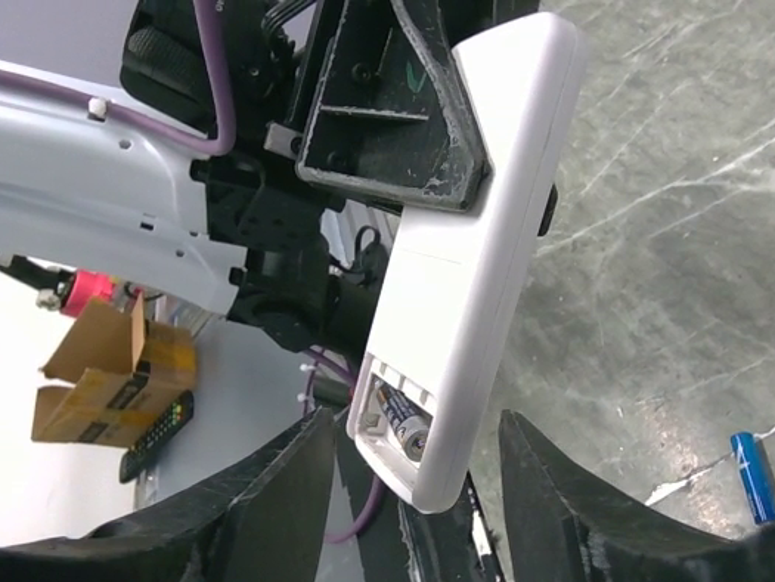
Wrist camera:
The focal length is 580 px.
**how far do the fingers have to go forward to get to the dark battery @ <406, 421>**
0.009 metres

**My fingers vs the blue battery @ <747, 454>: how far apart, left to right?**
0.153 metres to the right

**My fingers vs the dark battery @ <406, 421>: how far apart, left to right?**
0.003 metres to the left

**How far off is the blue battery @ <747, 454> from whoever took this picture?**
0.275 metres

